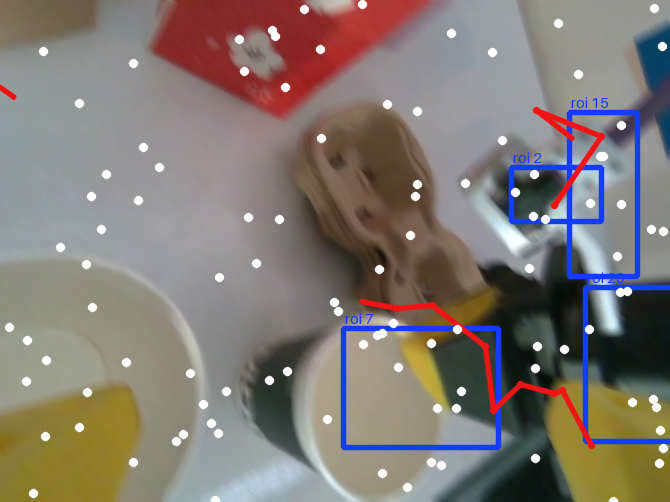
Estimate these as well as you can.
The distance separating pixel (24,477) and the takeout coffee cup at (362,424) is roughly 16.0 cm.
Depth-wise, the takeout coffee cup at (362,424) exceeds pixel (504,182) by 5.0 cm.
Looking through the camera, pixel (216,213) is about 28.6 cm away.
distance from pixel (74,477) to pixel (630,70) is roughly 81.3 cm
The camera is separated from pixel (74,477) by 7.4 cm.
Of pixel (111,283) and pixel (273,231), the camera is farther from pixel (273,231).
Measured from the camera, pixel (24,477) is 6.3 cm away.
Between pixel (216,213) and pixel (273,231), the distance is 4.6 cm.
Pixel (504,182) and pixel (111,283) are 14.1 cm apart.
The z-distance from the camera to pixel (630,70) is 62.8 cm.
